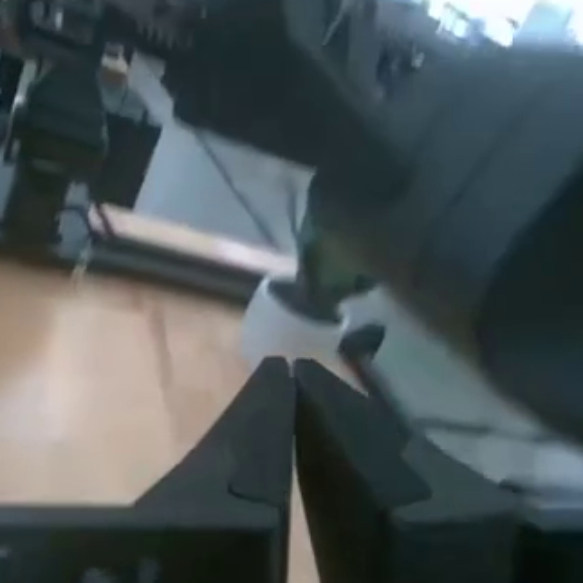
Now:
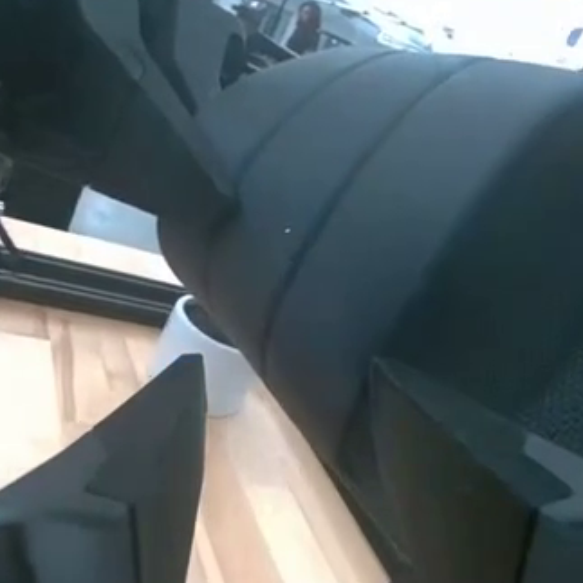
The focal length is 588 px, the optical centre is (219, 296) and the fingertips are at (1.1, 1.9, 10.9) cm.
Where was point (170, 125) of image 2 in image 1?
[354, 110]
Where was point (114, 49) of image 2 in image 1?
[316, 57]
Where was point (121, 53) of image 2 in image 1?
[320, 59]
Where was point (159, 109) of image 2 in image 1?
[345, 98]
